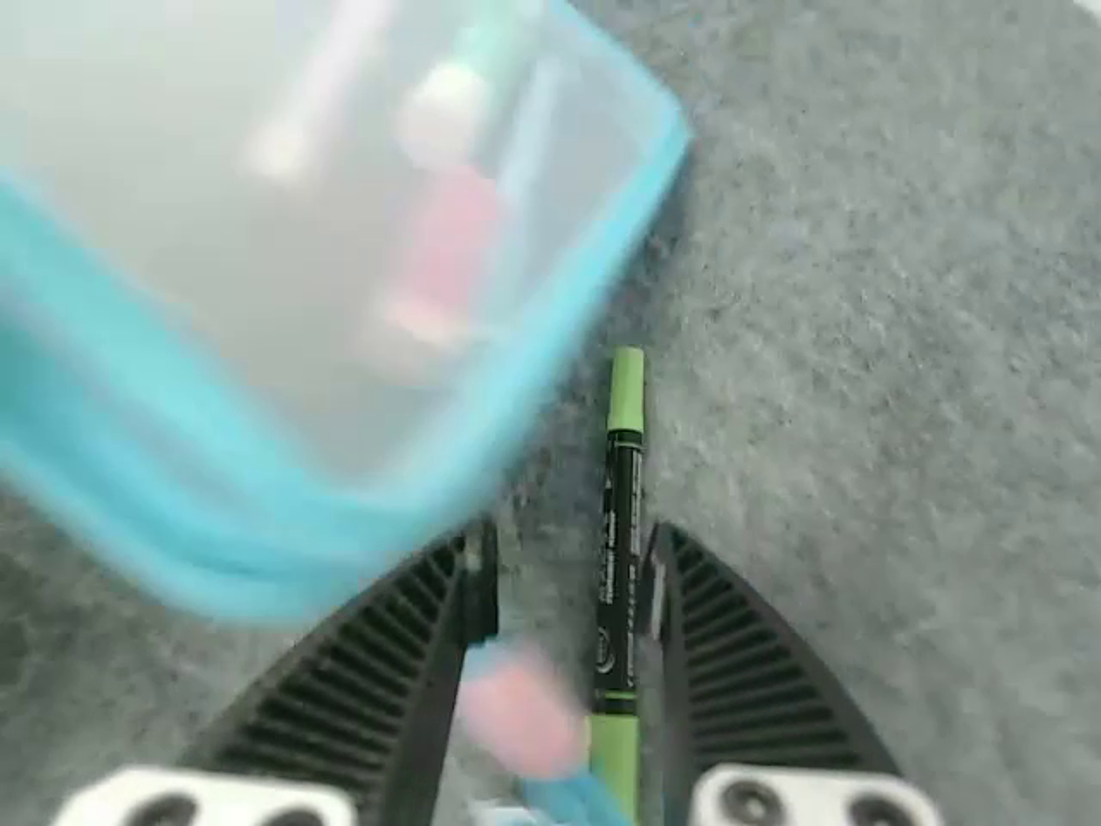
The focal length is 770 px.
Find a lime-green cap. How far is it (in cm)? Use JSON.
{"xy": [628, 365], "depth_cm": 23.0}
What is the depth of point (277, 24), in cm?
25.3
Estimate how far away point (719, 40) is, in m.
0.28
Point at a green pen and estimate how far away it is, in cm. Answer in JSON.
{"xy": [613, 747], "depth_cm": 19.5}
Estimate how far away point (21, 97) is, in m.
0.23
